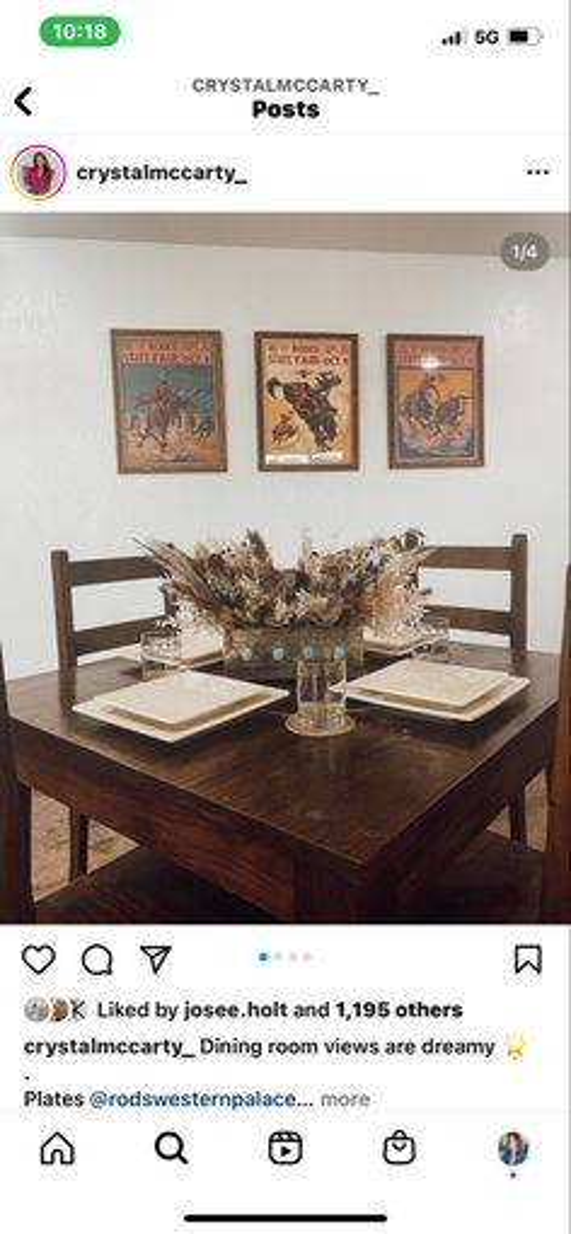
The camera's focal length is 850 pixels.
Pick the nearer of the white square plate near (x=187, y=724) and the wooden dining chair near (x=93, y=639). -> The white square plate.
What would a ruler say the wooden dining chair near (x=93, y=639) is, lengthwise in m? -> 0.8 meters.
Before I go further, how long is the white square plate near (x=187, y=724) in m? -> 0.4 meters.
